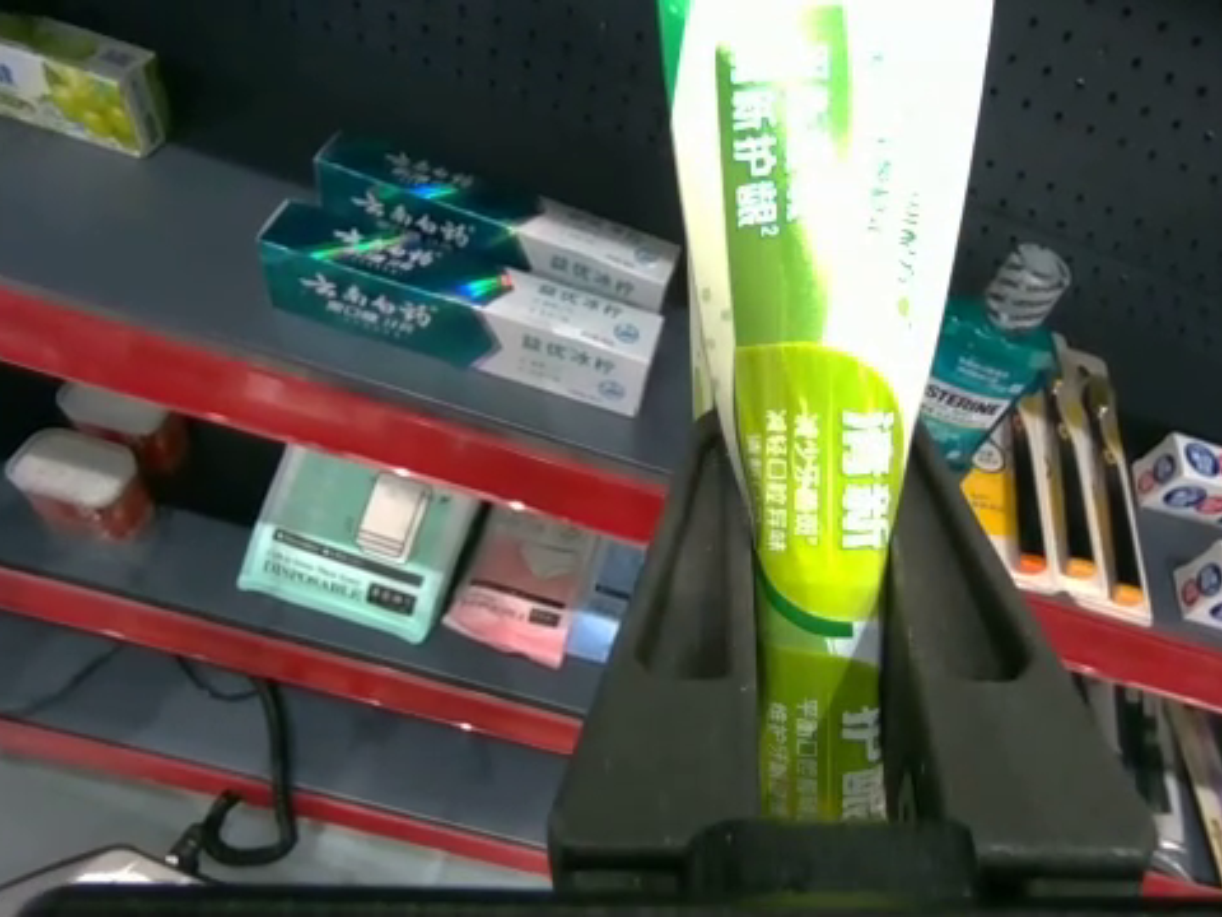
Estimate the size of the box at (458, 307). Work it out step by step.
True size ≈ 21.2 cm
Endpoints: (260, 243), (647, 368)
Apparent size = √((647 - 260)² + (368 - 243)²) = 407 px
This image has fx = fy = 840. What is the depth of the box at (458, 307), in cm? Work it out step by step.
Distance from the camera = focal length × true size / apparent size = 840 × 21.2 / 407 = 43.8 cm
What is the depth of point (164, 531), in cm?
80.8
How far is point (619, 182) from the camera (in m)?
0.64
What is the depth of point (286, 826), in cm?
108.2
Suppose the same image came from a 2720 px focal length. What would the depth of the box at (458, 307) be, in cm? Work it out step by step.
Distance from the camera = focal length × true size / apparent size = 2720 × 21.2 / 407 = 141.7 cm
